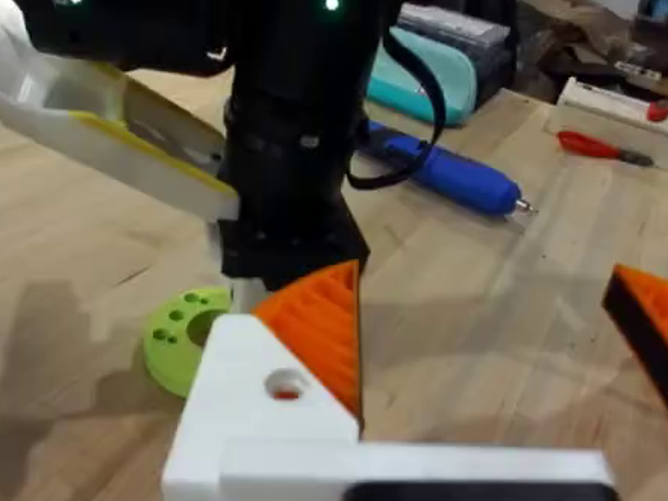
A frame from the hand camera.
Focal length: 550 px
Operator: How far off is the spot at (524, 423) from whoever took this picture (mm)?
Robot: Depth: 356 mm.
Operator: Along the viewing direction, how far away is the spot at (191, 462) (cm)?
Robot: 13.2 cm from the camera.
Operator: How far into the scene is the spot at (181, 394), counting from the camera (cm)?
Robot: Looks like 33.1 cm.
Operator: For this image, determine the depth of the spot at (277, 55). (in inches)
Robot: Maybe 8.1 in.
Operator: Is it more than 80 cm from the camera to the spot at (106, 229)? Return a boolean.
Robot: false
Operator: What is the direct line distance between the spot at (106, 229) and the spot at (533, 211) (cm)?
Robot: 42.4 cm or so.
